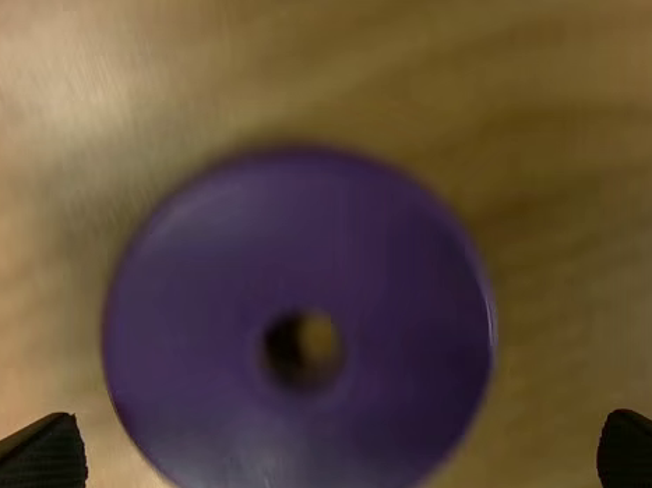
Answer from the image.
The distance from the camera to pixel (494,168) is 11.4 centimeters.
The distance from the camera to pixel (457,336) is 9.9 centimeters.
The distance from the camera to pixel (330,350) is 11.7 centimeters.
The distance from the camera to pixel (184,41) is 10.6 centimeters.
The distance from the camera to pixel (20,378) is 11.5 centimeters.
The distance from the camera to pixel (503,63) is 11.0 centimeters.
